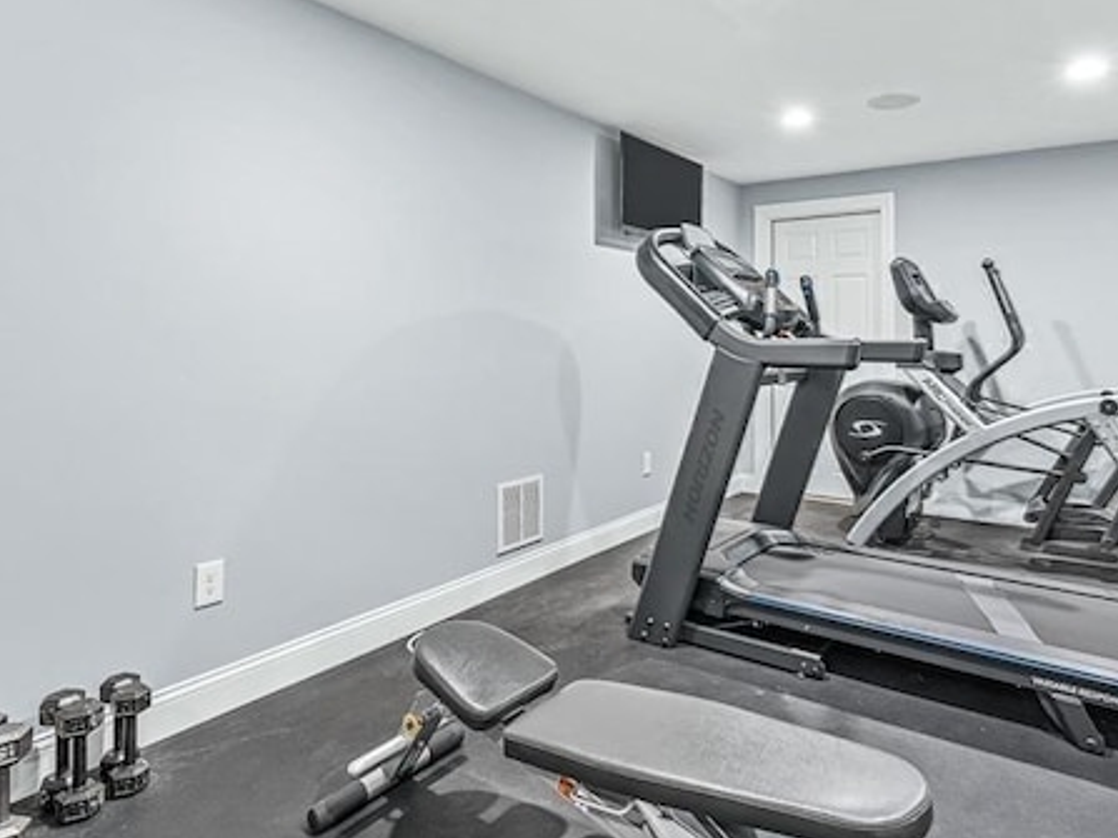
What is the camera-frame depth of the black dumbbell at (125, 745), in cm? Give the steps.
Edges: (125, 672), (125, 797)
Actual span parallel to the image plane ≈ 30.3 cm
Apparent span = 797 - 672 = 125 px
Focal length ≈ 740 px
Depth = focal length × actual span / apparent span = 740 × 30.3 / 125 = 179.4 cm
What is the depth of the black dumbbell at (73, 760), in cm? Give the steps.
Edges: (75, 697), (73, 824)
Actual span parallel to the image plane ≈ 29.1 cm
Apparent span = √((75 - 73)² + (824 - 697)²) = 127 px
Depth = focal length × actual span / apparent span = 740 × 29.1 / 127 = 169.6 cm
